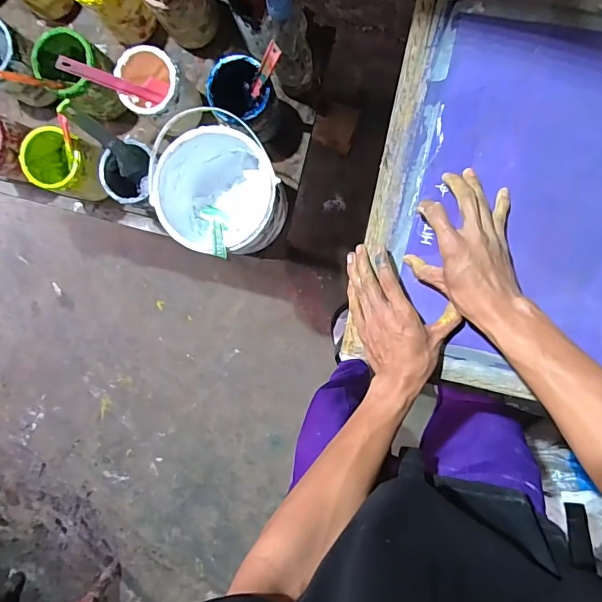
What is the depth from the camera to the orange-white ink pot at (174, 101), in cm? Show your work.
Edge pixels: (125, 50), (196, 128)
Actual size parallel to the image plane ~ 18.2 cm
Size in the image = sqrt((196 - 125)**2 + (128 - 50)**2) = 105 px
Focal length ~ 430 px
Distance = focal length * actual size / size in the image = 430 * 18.2 / 105 = 74.5 cm
